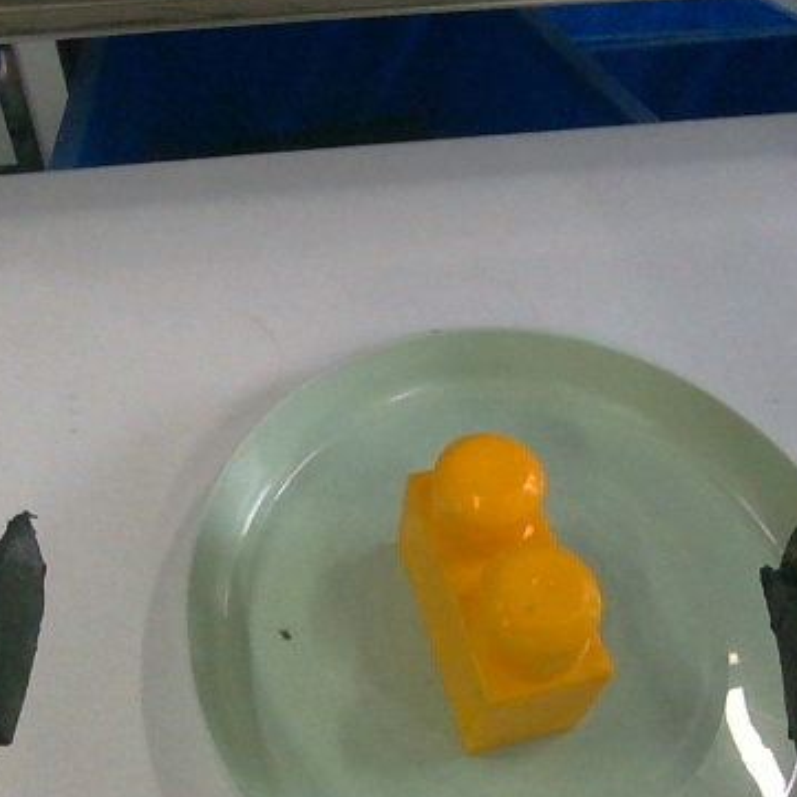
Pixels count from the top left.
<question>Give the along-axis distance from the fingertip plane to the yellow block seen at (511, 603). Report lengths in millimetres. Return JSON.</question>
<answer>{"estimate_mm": 64}</answer>
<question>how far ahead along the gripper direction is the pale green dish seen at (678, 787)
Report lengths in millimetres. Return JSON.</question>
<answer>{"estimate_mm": 60}</answer>
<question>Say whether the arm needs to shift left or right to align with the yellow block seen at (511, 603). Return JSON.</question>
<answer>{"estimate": "right"}</answer>
